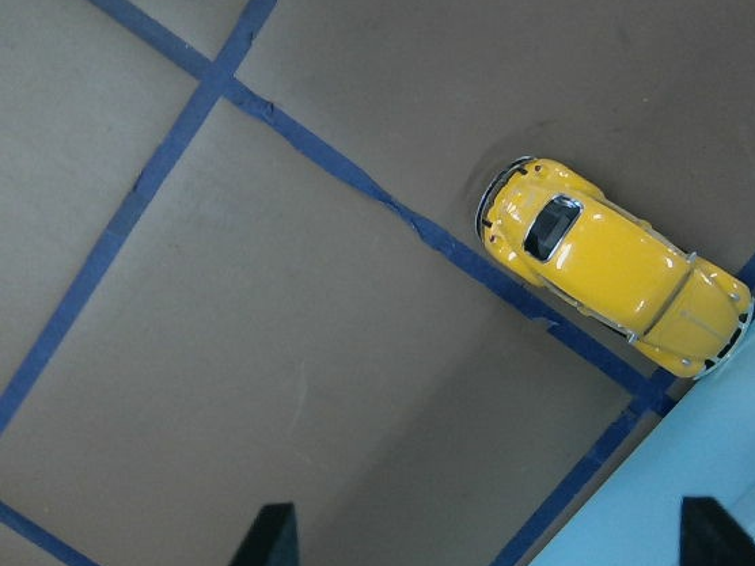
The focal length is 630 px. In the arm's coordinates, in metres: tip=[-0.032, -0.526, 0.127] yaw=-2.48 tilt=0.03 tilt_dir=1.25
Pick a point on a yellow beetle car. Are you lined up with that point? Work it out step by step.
Yellow beetle car: pixel (547, 223)
Going straight down, the gripper lands at: (470, 375)
Offset right in the picture ≈ 0.030 m
Offset up in the picture ≈ 0.070 m
Picture right, in the arm's axes = (cos(yaw), sin(yaw)) = (cos(-2.48), sin(-2.48)) = (-0.789, -0.614)
Picture up, in the arm's axes = (-sin(yaw), cos(yaw)) = (0.614, -0.789)
Move = offset right × picture right + offset up × picture up = 0.030 × (-0.789, -0.614) + 0.070 × (0.614, -0.789) = (0.019, -0.074) m
Goal = tip + move = (-0.032, -0.526) + (0.019, -0.074) = (-0.013, -0.600) m
Length of the move = √(0.019² + (-0.074)²) = 0.076 m
Lined up (within 0.02 m)? 0.076 ≥ 0.02, so no
